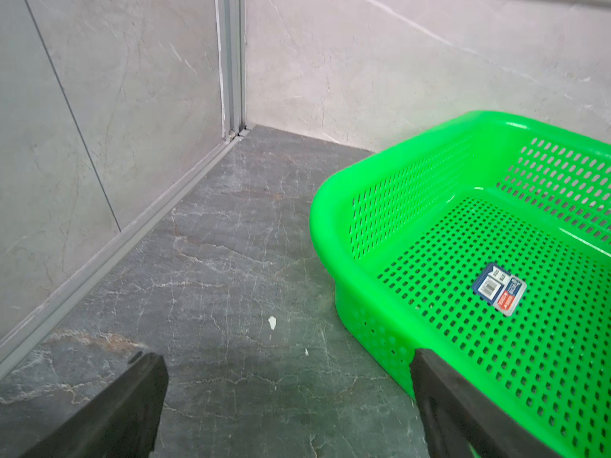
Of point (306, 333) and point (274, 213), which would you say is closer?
point (306, 333)

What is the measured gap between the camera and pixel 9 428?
145 mm

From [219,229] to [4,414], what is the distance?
0.186 metres

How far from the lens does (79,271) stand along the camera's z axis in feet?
0.894

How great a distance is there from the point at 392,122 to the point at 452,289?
0.293 meters

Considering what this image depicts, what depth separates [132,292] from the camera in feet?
0.699

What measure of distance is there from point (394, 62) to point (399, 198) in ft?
0.818

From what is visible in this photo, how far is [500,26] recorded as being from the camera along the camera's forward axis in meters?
0.348

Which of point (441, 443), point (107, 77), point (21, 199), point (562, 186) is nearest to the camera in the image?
point (441, 443)

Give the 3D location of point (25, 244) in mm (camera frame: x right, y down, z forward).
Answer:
(-247, 13, 215)

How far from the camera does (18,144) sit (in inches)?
7.47

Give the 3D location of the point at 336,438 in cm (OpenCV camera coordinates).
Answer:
(1.8, 12.1, 16.7)

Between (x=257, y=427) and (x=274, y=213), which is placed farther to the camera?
(x=274, y=213)

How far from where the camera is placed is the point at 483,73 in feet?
1.250

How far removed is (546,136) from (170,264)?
0.450 m

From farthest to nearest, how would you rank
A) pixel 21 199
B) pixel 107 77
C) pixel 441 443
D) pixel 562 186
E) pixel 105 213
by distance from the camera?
1. pixel 562 186
2. pixel 105 213
3. pixel 107 77
4. pixel 21 199
5. pixel 441 443

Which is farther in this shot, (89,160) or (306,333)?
(89,160)

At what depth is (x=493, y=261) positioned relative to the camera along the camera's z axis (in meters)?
0.291

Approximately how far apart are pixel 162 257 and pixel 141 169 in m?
0.147

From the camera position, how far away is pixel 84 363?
0.173 metres

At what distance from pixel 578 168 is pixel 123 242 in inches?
21.59

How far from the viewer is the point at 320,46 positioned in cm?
40.4

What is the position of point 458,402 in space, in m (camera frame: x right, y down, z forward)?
(0.037, 0.040, 0.068)
